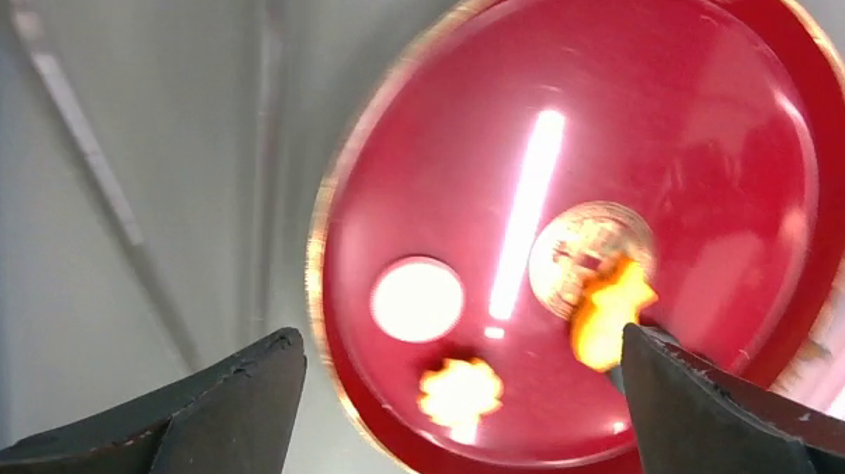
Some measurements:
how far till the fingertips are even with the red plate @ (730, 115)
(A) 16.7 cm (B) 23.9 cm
(A) 16.7 cm
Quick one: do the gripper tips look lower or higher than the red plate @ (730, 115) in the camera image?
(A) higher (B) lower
(B) lower
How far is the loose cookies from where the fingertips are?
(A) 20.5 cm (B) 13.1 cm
(B) 13.1 cm
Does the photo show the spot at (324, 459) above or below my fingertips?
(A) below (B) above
(A) below
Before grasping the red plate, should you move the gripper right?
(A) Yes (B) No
(A) Yes
